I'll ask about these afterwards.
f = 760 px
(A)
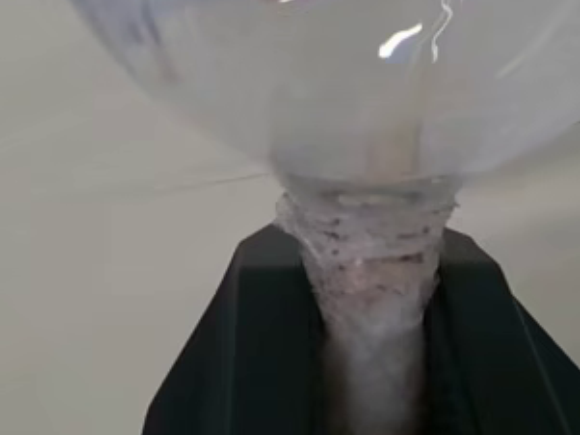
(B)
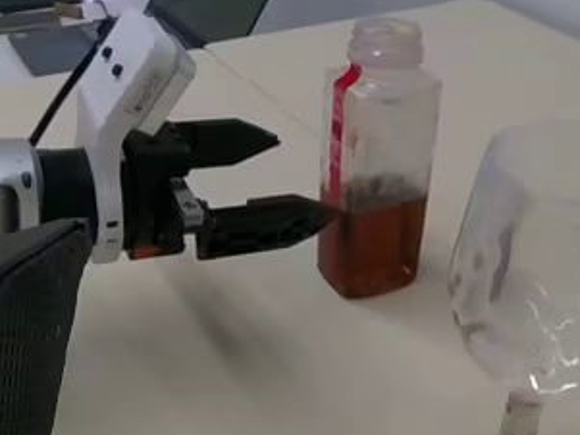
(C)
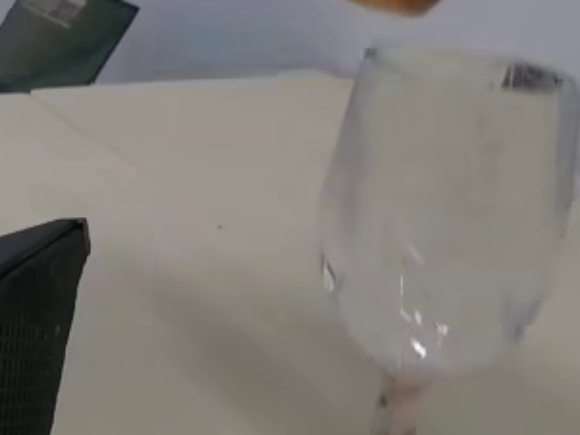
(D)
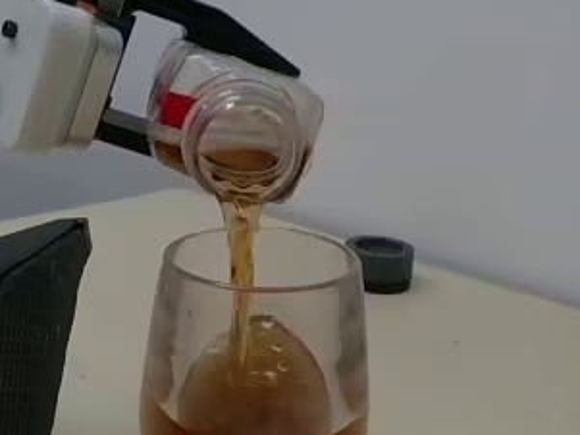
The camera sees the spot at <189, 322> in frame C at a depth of 14.5 inches.
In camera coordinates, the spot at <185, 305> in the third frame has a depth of 15.1 inches.
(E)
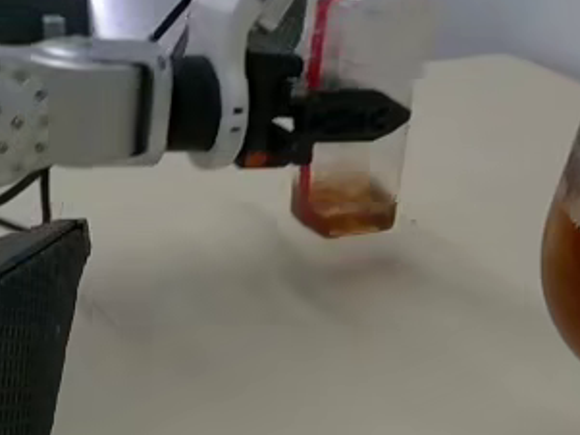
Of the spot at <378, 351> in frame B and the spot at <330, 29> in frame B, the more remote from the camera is the spot at <330, 29> in frame B.
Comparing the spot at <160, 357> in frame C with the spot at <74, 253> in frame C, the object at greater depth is the spot at <160, 357> in frame C.
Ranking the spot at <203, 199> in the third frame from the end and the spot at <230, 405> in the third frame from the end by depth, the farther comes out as the spot at <203, 199> in the third frame from the end.
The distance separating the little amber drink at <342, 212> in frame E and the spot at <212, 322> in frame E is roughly 3.8 inches.
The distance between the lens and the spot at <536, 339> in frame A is 2.8 inches.
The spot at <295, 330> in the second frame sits 16.5 inches from the camera.
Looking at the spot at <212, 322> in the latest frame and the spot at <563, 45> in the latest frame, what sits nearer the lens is the spot at <212, 322> in the latest frame.
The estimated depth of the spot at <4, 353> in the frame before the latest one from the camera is 2.9 inches.
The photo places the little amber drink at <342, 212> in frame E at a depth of 16.4 inches.
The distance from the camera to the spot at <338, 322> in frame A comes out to 2.8 inches.
